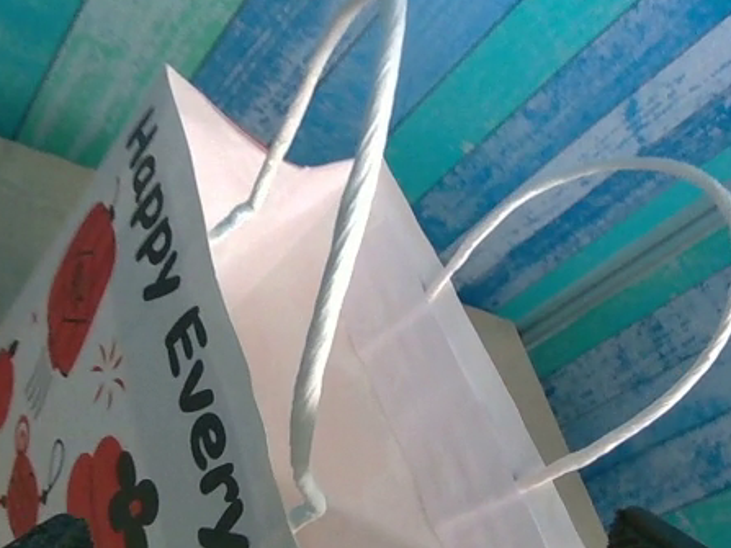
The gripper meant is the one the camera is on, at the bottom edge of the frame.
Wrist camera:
Q1. Horizontally speaking, is the bag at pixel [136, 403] right of the tool tip? Answer yes or no.
A1. No.

Q2. How much reach is still needed along the approach axis to get level with the bag (meters)?
A2. Roughly 0.081 meters.

